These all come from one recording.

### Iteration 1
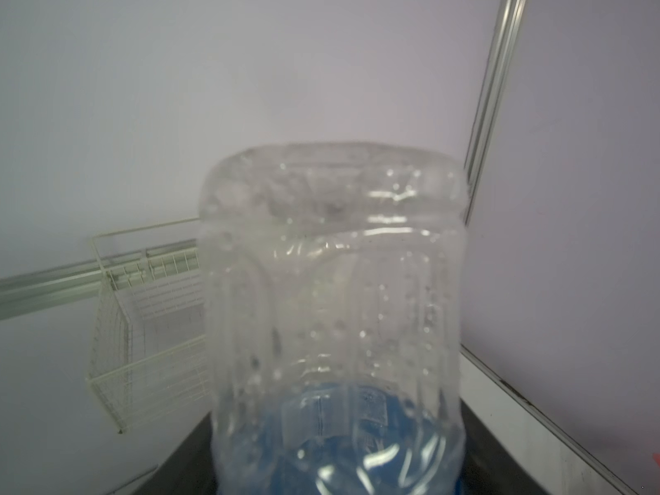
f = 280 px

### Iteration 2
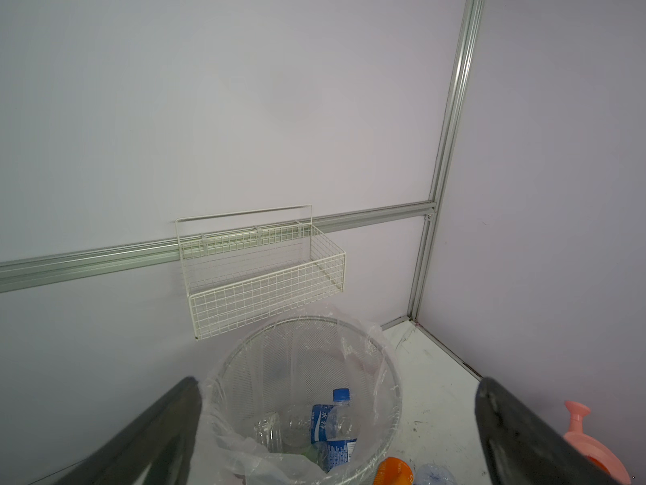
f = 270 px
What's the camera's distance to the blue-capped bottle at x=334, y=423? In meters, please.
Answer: 0.492
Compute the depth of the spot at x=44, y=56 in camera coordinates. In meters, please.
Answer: 0.358
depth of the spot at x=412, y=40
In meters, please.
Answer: 0.594
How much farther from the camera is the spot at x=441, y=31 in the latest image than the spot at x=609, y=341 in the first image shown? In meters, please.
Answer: 0.124
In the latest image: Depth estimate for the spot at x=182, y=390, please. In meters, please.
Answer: 0.089
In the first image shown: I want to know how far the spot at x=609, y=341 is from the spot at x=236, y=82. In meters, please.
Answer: 0.743
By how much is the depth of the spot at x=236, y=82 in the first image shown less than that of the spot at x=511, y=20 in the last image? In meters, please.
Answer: 0.242
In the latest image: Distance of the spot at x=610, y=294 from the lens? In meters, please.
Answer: 0.513
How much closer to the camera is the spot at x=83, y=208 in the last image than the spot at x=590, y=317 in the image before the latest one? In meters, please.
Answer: 0.081
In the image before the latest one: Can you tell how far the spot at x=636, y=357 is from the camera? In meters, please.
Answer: 0.466
